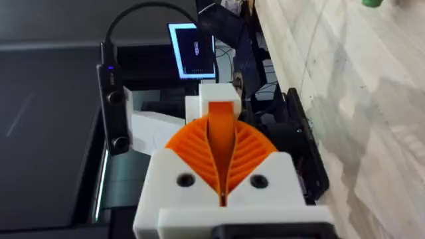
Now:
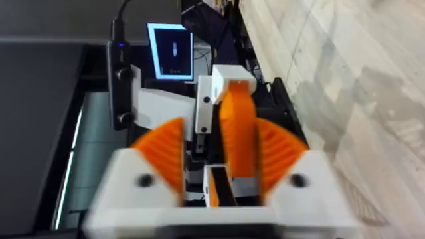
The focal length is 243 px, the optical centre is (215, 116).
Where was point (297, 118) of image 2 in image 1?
[313, 136]
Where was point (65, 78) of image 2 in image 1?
[96, 80]
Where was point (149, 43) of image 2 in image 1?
[171, 42]
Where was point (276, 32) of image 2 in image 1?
[290, 36]
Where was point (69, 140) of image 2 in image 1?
[102, 139]
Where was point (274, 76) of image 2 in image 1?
[289, 86]
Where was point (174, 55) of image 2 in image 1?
[197, 54]
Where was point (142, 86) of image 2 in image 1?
[135, 109]
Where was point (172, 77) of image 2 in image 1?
[195, 76]
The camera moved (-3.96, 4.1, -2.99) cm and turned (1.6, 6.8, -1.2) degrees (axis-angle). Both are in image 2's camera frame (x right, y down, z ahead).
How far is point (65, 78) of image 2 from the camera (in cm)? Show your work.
Same point in image 1: (96, 80)
Lens distortion: small
Corrected for the turn = (96, 80) rotated by (-1.6, -6.8, 1.2) degrees = (59, 82)
Disparity in x = 59 − 65 = -6 px, too small to triangulate
Estimated depth ≈ 251.1 cm
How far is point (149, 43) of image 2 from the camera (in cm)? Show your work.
Same point in image 1: (171, 42)
Lens distortion: small
Corrected for the turn = (171, 42) rotated by (-1.6, -6.8, 1.2) degrees = (142, 46)
Disparity in x = 142 − 149 = -7 px, too small to triangulate
Estimated depth ≈ 174.6 cm
